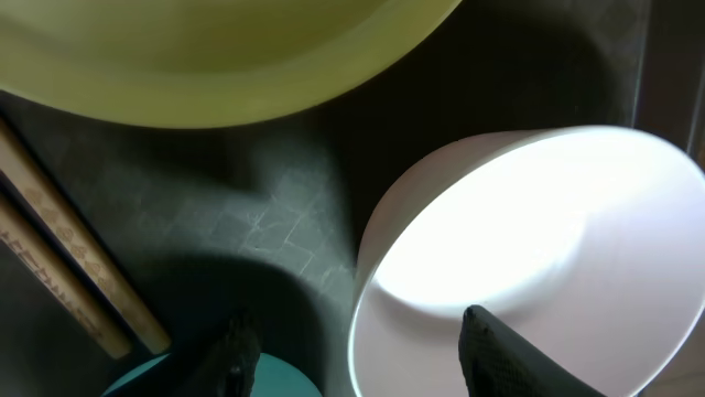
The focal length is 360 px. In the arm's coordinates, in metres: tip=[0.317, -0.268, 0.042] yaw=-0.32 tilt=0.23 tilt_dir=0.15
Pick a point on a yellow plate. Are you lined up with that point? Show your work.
Yellow plate: pixel (177, 64)
Where the gripper would land: (351, 326)
Offset right in the image ≈ -0.044 m
Offset up in the image ≈ 0.065 m
Image right, in the arm's axes = (cos(yaw), sin(yaw)) = (cos(-0.32), sin(-0.32)) = (0.949, -0.315)
Image up, in the arm's axes = (-sin(yaw), cos(yaw)) = (0.315, 0.949)
Move = offset right × image right + offset up × image up = -0.044 × (0.949, -0.315) + 0.065 × (0.315, 0.949) = (-0.021, 0.076) m
Target = tip + move = (0.317, -0.268) + (-0.021, 0.076) = (0.296, -0.192) m
Distance to move = √((-0.021)² + 0.076²) = 0.079 m
Lined up (within 0.02 m)? 0.079 ≥ 0.02, so no
